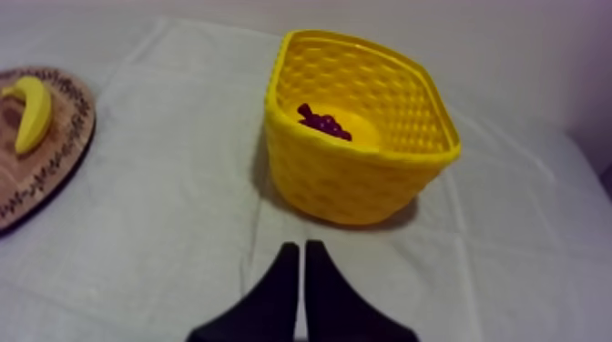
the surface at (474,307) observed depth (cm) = 30.1
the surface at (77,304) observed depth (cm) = 21.1
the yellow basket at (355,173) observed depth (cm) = 26.5
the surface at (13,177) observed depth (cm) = 25.4
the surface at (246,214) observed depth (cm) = 31.7
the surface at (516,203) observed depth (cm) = 43.2
